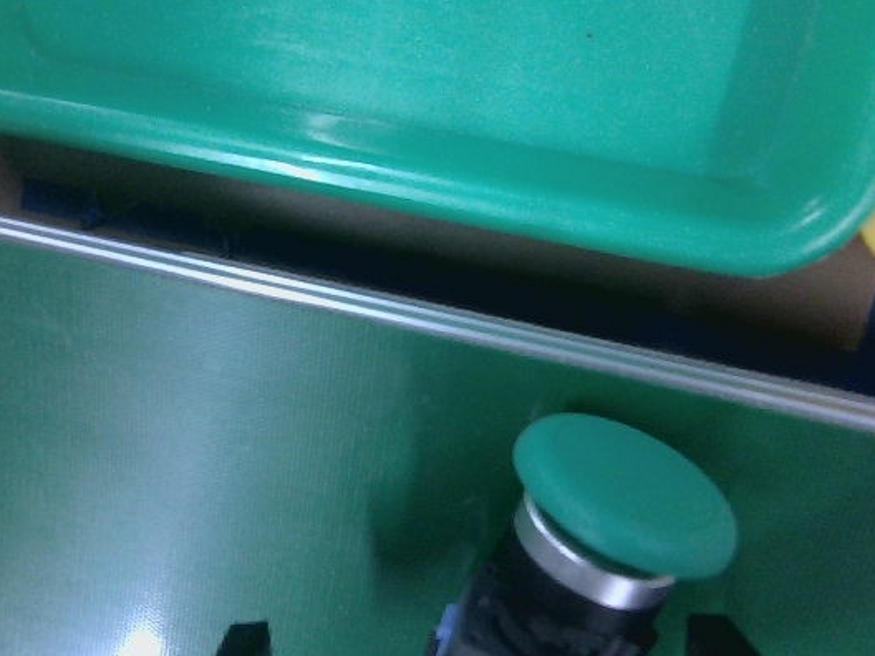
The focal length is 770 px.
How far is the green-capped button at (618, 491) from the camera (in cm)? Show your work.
Actual size: about 4.1 cm
Endpoints: (517, 441), (734, 549)
Size in pixels = sqrt((734 - 517)^2 + (549 - 441)^2) = 242 px
Depth = focal length * actual size / size in pixels = 770 * 4.1 / 242 = 13.0 cm
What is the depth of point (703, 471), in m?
0.15
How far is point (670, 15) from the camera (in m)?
0.19
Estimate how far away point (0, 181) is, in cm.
23.6
